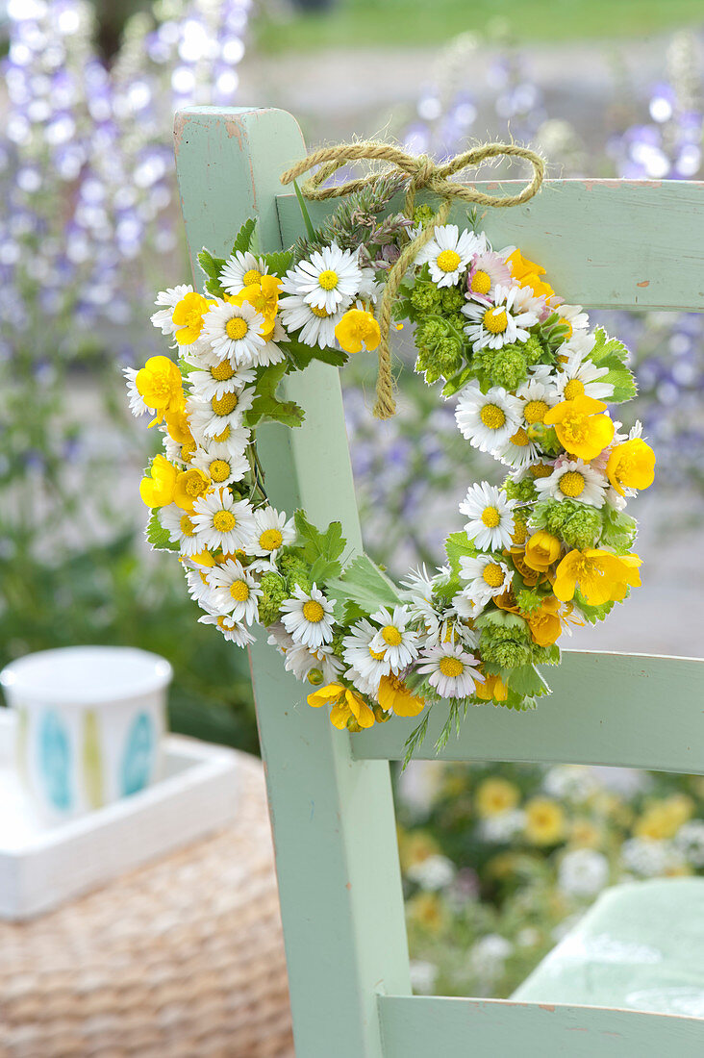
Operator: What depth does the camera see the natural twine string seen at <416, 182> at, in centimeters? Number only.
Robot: 58.1
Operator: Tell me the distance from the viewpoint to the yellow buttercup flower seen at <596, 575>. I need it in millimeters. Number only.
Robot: 571
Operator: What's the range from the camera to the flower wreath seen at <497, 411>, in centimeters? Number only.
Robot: 57.2
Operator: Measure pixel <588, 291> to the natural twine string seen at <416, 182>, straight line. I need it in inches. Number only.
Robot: 2.5
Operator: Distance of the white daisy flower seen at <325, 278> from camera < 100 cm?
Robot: Yes
